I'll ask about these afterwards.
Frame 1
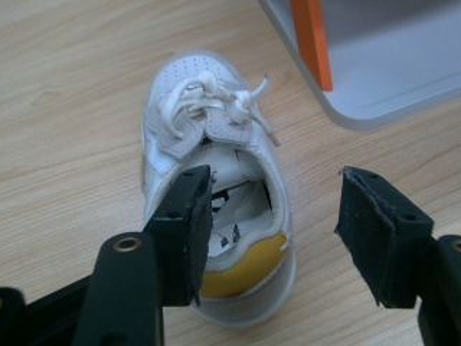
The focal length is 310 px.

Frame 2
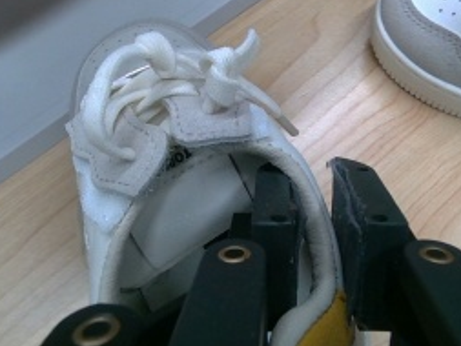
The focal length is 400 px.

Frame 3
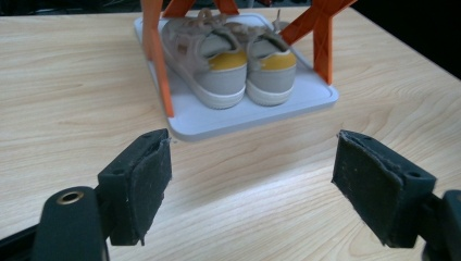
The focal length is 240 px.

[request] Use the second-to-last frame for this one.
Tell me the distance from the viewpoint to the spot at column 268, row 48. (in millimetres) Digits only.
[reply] 208
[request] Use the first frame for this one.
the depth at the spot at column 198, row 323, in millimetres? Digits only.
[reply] 163
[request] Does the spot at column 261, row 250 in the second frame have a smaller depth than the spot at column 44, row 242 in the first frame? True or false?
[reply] true
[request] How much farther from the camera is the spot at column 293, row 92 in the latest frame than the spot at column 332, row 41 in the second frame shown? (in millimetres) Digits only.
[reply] 123
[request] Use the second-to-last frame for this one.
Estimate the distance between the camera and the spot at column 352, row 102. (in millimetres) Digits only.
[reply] 188
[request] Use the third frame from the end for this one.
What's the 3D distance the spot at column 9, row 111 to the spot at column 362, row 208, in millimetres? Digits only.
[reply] 264
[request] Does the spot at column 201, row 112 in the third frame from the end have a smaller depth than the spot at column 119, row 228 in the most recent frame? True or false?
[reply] false
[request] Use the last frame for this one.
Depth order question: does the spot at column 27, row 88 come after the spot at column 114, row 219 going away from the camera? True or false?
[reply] true
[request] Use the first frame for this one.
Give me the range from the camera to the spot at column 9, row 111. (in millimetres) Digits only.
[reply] 244
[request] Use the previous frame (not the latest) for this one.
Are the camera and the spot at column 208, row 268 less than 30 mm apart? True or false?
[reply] false
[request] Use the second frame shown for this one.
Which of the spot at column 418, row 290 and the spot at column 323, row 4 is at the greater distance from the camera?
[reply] spot at column 323, row 4
